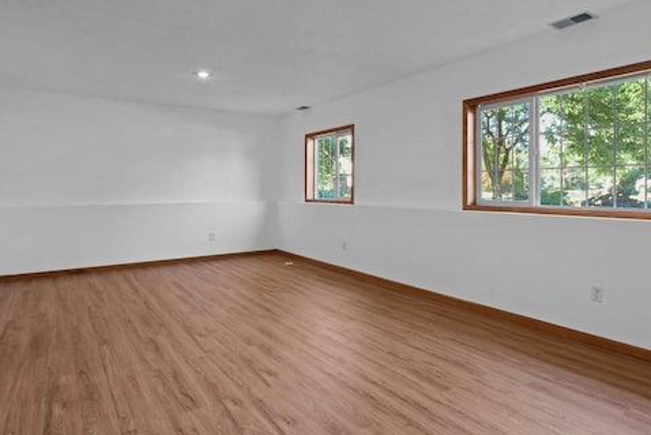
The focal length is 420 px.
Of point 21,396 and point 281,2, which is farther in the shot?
point 281,2

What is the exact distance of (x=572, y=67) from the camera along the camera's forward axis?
3.29m

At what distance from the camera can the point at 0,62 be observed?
4.08 m

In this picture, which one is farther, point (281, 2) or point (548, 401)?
point (281, 2)

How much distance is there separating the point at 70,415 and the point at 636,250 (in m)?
3.58

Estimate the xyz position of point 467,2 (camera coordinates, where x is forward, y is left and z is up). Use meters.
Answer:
(2.83, -0.96, 1.46)

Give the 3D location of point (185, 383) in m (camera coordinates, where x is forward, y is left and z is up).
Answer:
(2.50, 0.82, -0.97)

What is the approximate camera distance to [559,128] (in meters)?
3.56

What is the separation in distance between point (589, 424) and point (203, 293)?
356 cm

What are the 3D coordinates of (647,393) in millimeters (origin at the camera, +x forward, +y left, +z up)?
(2469, -1802, -979)

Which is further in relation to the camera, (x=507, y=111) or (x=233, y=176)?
(x=233, y=176)

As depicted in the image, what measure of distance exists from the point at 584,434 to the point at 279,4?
3.01m

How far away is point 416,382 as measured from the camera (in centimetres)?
255

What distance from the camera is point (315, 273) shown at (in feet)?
18.8

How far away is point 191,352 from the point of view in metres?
2.96

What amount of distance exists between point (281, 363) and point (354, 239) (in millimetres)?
2922

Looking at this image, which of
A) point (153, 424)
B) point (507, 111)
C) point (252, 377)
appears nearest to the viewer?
point (153, 424)

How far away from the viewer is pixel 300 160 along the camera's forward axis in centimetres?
693

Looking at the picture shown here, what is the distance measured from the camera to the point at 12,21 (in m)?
3.07

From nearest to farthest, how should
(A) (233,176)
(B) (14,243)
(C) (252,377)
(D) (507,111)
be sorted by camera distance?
(C) (252,377) < (D) (507,111) < (B) (14,243) < (A) (233,176)

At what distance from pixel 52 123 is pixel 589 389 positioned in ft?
20.6

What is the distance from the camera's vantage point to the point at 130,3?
9.12ft

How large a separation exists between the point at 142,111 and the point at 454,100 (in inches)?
173
